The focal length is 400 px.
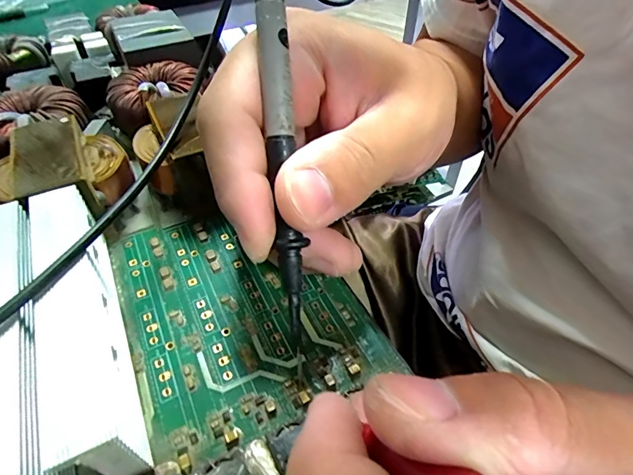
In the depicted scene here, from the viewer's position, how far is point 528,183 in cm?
24.2

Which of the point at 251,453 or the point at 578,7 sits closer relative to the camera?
the point at 251,453

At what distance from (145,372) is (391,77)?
0.129 meters

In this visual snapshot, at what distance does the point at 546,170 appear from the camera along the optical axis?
0.228 m

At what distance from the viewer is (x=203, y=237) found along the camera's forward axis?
17.0 centimetres

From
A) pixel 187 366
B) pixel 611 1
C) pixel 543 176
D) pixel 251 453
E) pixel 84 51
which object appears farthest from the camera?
pixel 84 51

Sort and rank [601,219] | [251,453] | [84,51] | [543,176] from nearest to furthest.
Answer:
[251,453]
[601,219]
[543,176]
[84,51]

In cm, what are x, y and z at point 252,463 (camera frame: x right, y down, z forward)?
(-1.7, 6.1, 10.8)

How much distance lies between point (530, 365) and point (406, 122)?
0.701 feet

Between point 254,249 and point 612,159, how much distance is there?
190 mm

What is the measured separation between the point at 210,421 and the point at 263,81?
0.335ft

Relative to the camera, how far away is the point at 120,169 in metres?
0.167

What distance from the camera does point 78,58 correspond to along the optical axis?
0.247 metres

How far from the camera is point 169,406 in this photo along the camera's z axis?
0.123 meters

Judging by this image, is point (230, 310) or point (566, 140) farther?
point (566, 140)

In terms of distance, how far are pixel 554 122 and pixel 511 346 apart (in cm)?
14.9

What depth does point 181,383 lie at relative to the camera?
0.128 m

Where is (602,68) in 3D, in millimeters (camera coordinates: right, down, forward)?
(138, -82, 192)

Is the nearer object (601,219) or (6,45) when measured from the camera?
(601,219)

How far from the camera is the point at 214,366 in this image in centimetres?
13.3

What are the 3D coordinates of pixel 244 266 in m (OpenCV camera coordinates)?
(-0.029, 0.012, 0.161)

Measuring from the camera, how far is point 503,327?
0.278 metres

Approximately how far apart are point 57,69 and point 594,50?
294mm
